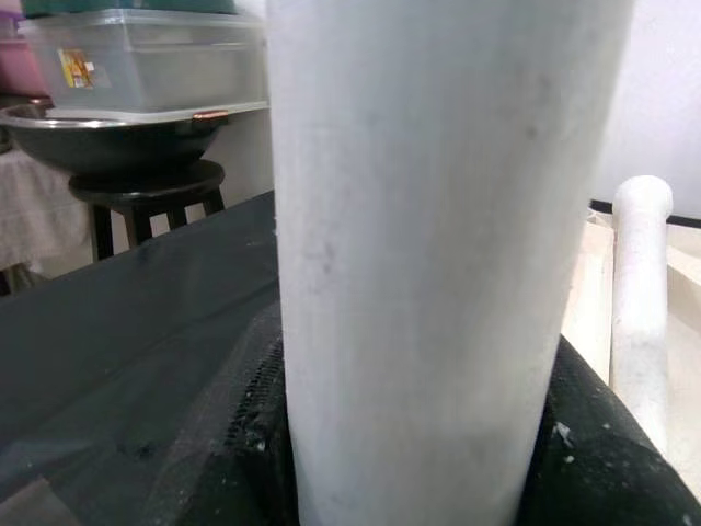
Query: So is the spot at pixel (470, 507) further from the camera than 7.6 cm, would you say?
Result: no
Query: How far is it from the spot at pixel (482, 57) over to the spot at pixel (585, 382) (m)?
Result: approximately 0.046 m
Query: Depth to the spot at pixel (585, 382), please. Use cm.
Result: approximately 6.3 cm
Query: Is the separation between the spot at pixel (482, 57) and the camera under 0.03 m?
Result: no
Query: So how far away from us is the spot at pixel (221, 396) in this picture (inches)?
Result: approximately 2.5 in
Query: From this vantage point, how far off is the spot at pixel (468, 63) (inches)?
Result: approximately 1.9 in
